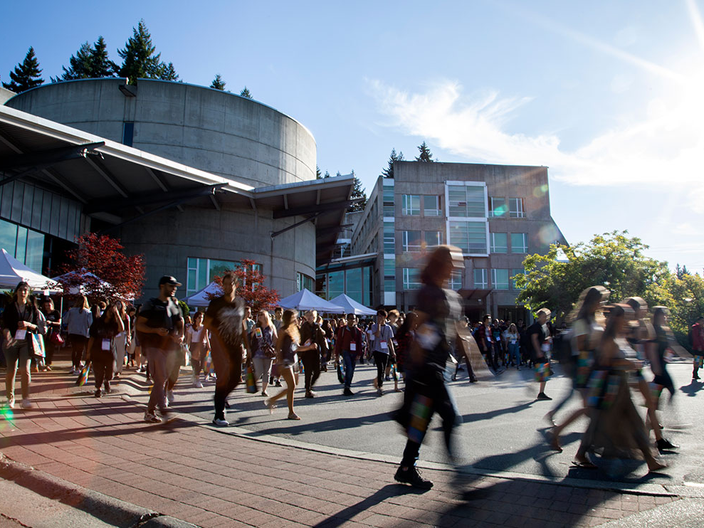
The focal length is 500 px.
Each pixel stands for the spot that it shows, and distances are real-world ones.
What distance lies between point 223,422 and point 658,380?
215 inches

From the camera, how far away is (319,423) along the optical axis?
7176 mm

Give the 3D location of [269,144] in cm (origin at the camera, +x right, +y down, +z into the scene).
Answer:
(-527, -762, 3214)

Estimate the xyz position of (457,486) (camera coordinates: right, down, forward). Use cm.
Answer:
(80, 170, 382)

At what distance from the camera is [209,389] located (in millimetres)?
11205

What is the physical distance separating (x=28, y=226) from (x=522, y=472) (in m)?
23.4

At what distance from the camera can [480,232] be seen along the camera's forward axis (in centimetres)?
4697

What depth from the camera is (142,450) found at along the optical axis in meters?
5.23

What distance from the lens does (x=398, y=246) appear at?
45811 millimetres

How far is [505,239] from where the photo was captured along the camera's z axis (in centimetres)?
4714

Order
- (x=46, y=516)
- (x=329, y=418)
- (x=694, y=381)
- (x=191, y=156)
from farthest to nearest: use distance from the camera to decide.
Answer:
(x=191, y=156), (x=694, y=381), (x=329, y=418), (x=46, y=516)

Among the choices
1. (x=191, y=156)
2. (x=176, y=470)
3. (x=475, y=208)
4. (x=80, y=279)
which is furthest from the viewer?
(x=475, y=208)

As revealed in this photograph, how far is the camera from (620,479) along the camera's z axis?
14.3 feet

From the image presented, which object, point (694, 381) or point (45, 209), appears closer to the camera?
point (694, 381)

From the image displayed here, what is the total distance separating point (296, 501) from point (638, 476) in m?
3.06

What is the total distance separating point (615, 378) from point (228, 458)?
3820mm

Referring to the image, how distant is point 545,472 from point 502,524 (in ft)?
5.15

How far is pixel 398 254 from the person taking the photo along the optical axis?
45624 millimetres

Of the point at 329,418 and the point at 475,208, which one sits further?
the point at 475,208

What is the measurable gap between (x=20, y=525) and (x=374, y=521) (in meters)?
2.39

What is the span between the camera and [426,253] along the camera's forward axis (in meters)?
4.41

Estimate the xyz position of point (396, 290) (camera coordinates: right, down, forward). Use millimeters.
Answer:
(4010, 2420, 45564)

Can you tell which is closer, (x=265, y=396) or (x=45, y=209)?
(x=265, y=396)
